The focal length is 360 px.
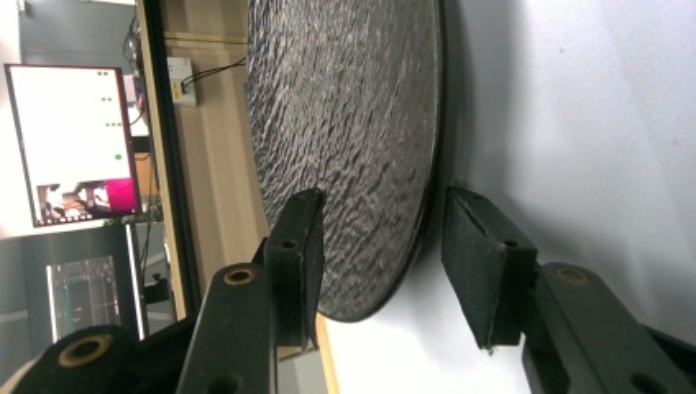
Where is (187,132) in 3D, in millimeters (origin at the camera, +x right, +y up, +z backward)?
(-548, 221, -1210)

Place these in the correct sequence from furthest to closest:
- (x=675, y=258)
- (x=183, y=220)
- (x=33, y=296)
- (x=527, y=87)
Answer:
1. (x=33, y=296)
2. (x=183, y=220)
3. (x=527, y=87)
4. (x=675, y=258)

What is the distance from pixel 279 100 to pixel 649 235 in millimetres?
199

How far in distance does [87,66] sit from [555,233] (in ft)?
5.737

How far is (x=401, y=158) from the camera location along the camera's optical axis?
0.103 metres

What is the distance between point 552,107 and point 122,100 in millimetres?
1690

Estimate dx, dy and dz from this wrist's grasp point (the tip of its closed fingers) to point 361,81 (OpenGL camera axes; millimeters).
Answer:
(-4, 52, -24)

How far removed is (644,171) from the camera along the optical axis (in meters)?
0.070

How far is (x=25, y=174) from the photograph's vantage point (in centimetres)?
126.8

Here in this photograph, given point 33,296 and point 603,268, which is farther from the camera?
point 33,296

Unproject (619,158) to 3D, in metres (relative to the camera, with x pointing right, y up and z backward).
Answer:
(0.056, 0.008, -0.073)

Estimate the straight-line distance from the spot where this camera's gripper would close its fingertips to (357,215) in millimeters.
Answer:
37

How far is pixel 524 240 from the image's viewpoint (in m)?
0.068

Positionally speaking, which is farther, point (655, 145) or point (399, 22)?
point (399, 22)

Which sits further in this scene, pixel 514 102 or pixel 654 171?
pixel 514 102

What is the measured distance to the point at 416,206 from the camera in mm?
94

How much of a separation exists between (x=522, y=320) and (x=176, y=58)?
56.03 inches

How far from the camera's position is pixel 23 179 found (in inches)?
50.27

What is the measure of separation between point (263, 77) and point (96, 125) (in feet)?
4.845

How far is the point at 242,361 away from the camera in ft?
0.168

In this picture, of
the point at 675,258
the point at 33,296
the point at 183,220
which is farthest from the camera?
the point at 33,296

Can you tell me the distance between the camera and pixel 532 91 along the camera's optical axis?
89 millimetres

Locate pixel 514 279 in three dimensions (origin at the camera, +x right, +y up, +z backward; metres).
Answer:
(0.032, -0.016, -0.068)

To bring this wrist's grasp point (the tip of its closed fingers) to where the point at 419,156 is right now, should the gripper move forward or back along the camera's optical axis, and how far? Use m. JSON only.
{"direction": "back", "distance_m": 0.020}

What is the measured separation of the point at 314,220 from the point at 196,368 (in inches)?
1.68

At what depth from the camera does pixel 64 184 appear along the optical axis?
52.02 inches

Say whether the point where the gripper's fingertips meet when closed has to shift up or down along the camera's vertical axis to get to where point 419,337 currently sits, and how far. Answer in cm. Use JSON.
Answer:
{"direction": "down", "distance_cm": 5.1}
